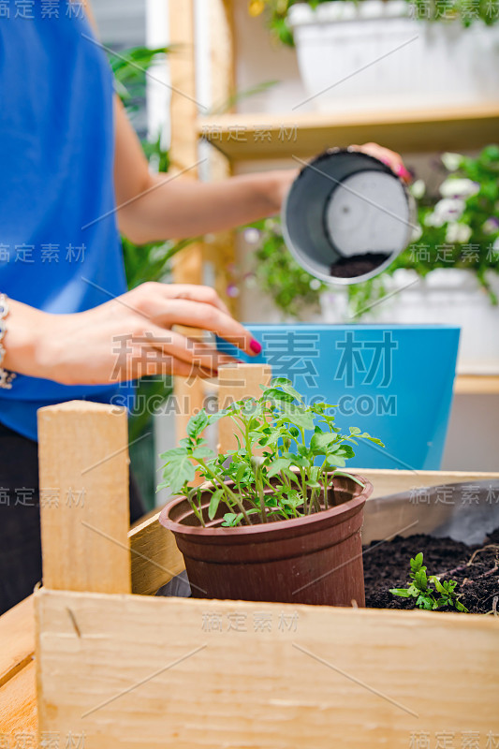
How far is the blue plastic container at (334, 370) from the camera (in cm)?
55.5
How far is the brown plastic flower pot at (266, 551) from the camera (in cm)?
35.4
